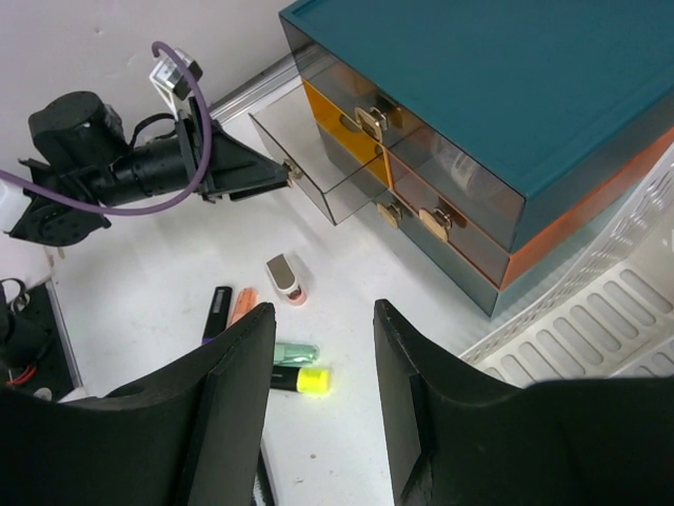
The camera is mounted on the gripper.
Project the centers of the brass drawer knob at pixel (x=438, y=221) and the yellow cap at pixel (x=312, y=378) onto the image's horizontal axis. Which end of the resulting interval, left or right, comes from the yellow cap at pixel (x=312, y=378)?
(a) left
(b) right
a
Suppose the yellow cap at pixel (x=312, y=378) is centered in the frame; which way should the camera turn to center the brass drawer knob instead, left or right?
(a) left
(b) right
b
